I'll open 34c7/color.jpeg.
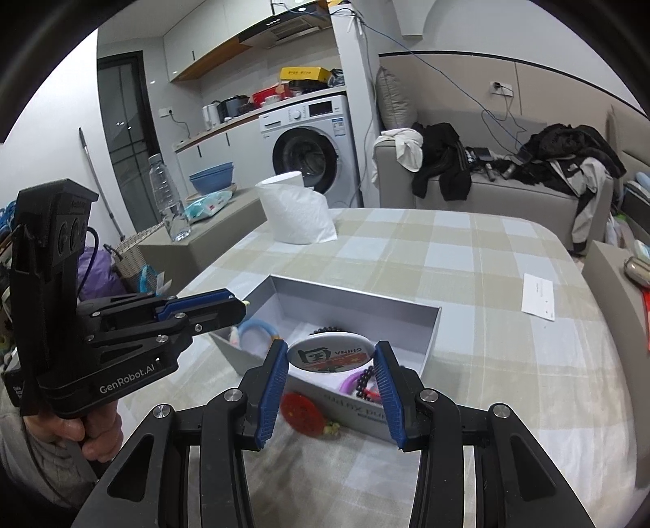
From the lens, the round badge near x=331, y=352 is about 12 centimeters away.
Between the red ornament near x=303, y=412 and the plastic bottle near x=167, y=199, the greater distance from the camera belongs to the plastic bottle.
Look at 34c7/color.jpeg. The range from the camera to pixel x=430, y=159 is 107 centimeters.
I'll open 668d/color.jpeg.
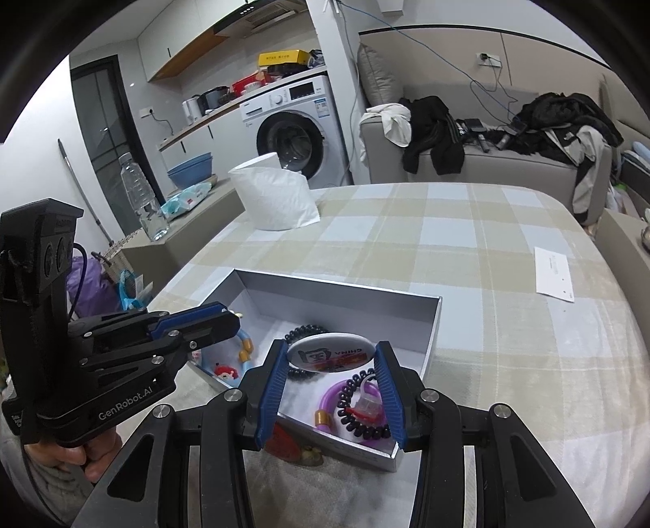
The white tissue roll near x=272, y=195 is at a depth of 39 centimeters.
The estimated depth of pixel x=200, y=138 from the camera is 152 centimeters.
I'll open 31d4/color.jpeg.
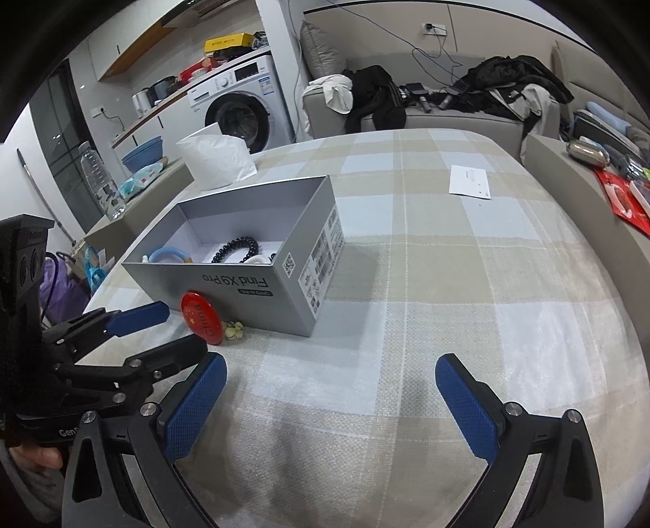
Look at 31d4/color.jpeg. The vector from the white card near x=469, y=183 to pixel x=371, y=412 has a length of 27 centimeters.
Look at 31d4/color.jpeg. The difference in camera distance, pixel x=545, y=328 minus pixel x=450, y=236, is -8 centimeters.
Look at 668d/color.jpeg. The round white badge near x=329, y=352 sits 11 centimeters from the camera.
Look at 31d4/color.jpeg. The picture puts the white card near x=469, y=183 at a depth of 25 centimeters.
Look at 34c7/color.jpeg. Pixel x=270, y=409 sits 8 centimeters from the camera.
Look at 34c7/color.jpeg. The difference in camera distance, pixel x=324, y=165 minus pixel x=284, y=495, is 127 centimeters.
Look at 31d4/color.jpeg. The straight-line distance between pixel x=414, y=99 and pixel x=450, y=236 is 118 centimeters.
